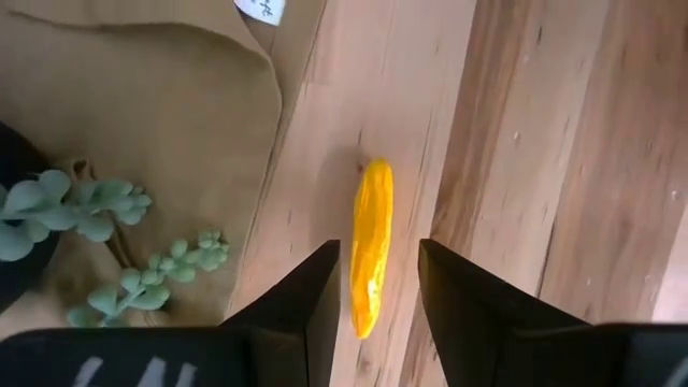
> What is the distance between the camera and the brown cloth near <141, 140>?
130 mm
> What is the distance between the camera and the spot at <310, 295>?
69 mm
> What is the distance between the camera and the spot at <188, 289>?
133 mm
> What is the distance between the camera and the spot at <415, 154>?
127 mm
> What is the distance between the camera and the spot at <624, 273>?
127 mm
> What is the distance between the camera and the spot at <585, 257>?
127 mm
